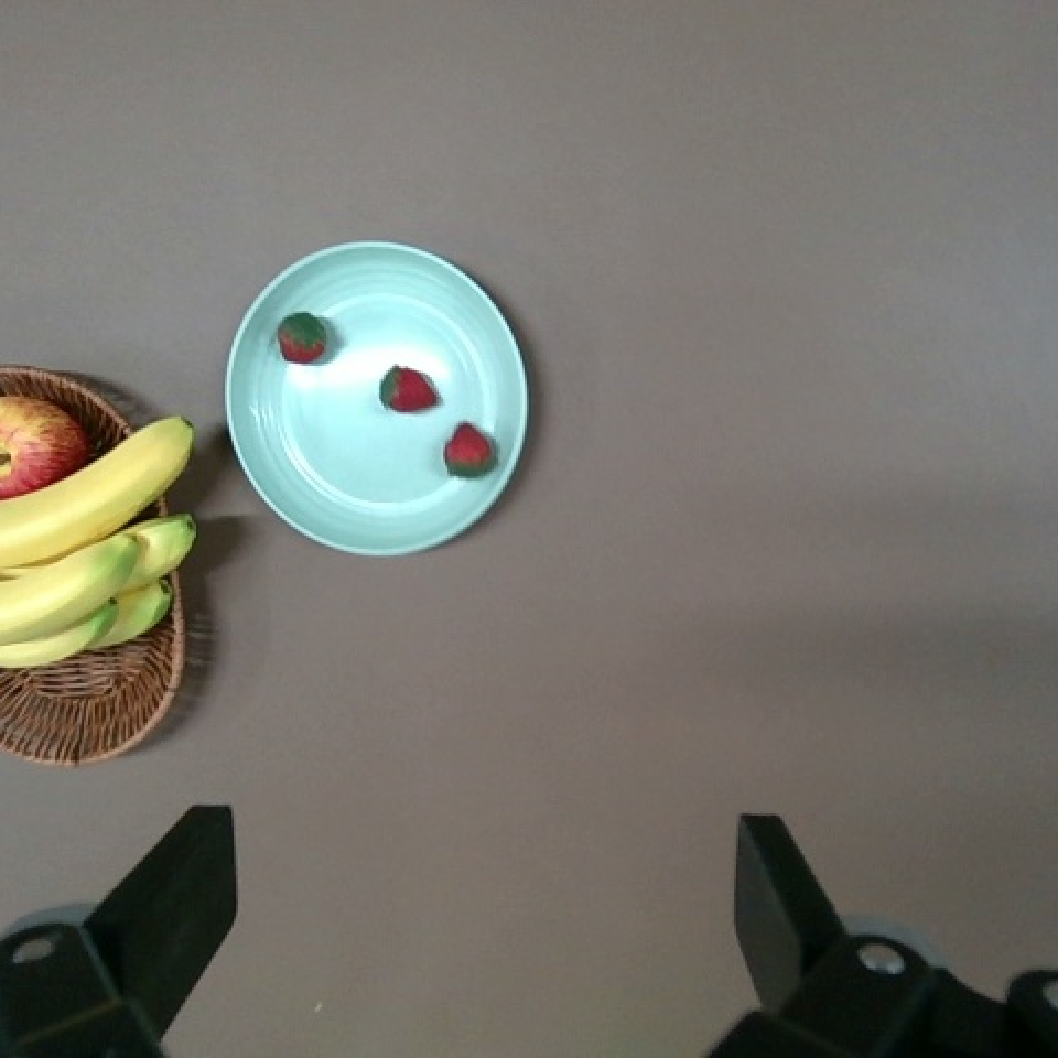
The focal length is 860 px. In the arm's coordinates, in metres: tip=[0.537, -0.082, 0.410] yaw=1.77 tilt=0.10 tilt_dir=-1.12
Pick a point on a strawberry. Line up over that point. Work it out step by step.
Strawberry: at (404, 391)
Where the gripper would land: (588, 560)
Error right in the image ≈ -0.114 m
Error up in the image ≈ 0.114 m
Image right, in the arm's axes = (cos(yaw), sin(yaw)) = (cos(1.77), sin(1.77)) = (-0.198, 0.980)
Image up, in the arm's axes = (-sin(yaw), cos(yaw)) = (-0.980, -0.198)
Move = error right × image right + error up × image up = -0.114 × (-0.198, 0.980) + 0.114 × (-0.980, -0.198) = (-0.089, -0.134) m
Target = tip + move = (0.537, -0.082) + (-0.089, -0.134) = (0.448, -0.216) m
Distance to move = √((-0.089)² + (-0.134)²) = 0.161 m
Lined up before moving (within 0.02 m)? 0.161 ≥ 0.02, so no
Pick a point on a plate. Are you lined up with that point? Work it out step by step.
Plate: at (344, 468)
Where the gripper would land: (588, 560)
Error right in the image ≈ -0.161 m
Error up in the image ≈ 0.065 m
Image right, in the arm's axes = (cos(yaw), sin(yaw)) = (cos(1.77), sin(1.77)) = (-0.198, 0.980)
Image up, in the arm's axes = (-sin(yaw), cos(yaw)) = (-0.980, -0.198)
Move = error right × image right + error up × image up = -0.161 × (-0.198, 0.980) + 0.065 × (-0.980, -0.198) = (-0.032, -0.171) m
Target = tip + move = (0.537, -0.082) + (-0.032, -0.171) = (0.505, -0.253) m
Distance to move = √((-0.032)² + (-0.171)²) = 0.174 m
Lined up (within 0.02 m)? 0.174 ≥ 0.02, so no
